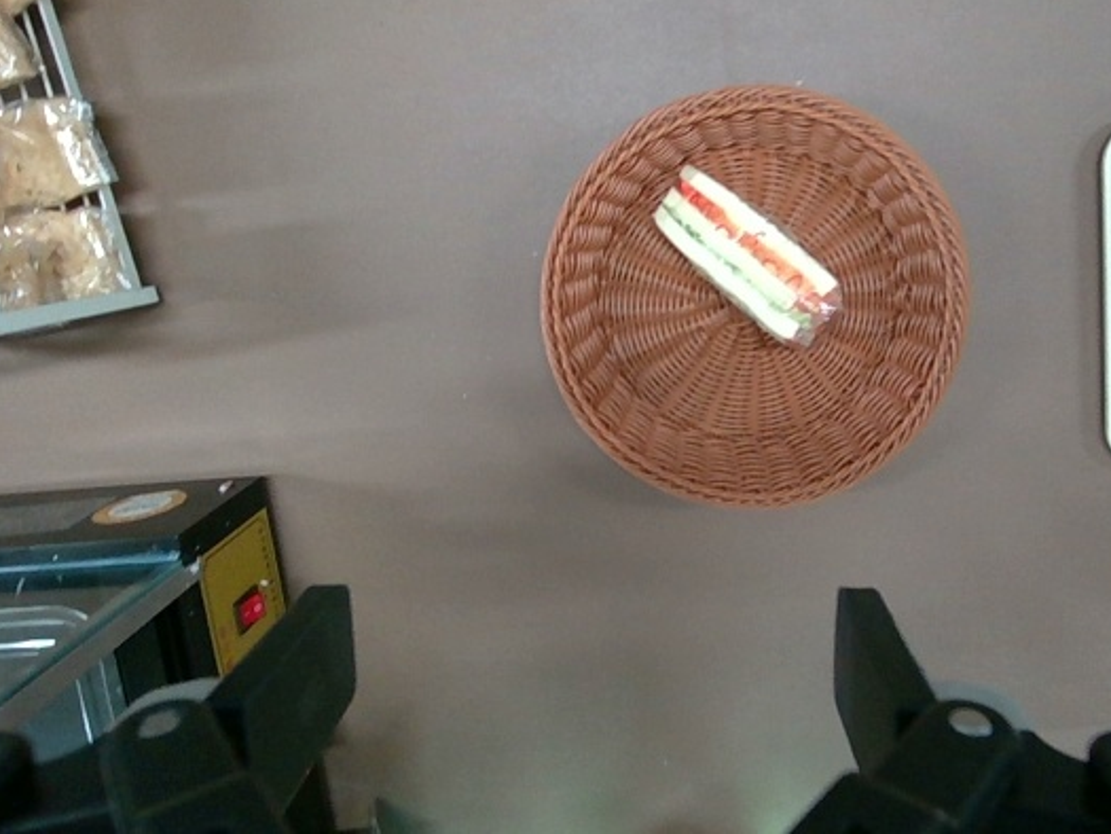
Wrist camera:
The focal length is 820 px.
Of the basket at [616, 401] and the sandwich, the more compact one in real life is the sandwich.
The displacement taking the basket at [616, 401] to the sandwich at [745, 257], expressed in the camera's left/right, up/down and forward/back, is 0.086 metres to the right, 0.097 metres up and 0.090 metres back.
